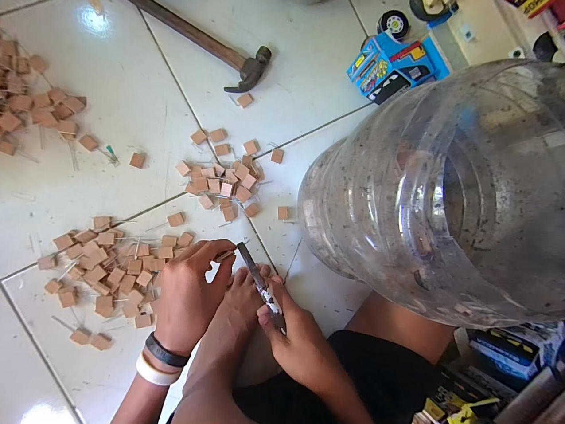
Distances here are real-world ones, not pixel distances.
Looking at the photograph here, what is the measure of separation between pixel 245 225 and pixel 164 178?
16.6 centimetres

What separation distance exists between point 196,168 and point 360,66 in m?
0.352

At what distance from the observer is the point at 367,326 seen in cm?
43.5

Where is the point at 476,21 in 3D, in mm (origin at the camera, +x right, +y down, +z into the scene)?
(276, -271, 366)

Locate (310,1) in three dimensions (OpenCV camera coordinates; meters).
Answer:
(0.053, -0.397, 0.485)

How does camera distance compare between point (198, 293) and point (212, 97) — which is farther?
point (212, 97)

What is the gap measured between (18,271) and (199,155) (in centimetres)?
34.4

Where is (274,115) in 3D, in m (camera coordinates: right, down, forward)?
(-0.017, -0.189, 0.502)

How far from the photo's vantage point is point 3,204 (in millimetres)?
416

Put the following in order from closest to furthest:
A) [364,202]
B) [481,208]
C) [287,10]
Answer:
1. [364,202]
2. [481,208]
3. [287,10]

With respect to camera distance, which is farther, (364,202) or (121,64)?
(121,64)

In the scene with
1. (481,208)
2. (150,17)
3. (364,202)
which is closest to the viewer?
(364,202)

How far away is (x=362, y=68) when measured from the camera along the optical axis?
18.47 inches

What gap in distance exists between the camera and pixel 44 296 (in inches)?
16.54

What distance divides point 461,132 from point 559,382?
2.041 feet

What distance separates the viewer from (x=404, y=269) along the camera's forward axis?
0.203 metres

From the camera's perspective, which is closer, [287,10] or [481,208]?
[481,208]

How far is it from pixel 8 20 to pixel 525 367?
1.220 meters

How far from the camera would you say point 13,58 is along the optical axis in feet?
1.393

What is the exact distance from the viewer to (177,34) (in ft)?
1.547

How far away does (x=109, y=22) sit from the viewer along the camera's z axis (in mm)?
456

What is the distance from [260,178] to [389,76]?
0.284 meters

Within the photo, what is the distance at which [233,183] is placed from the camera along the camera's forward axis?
1.525 ft
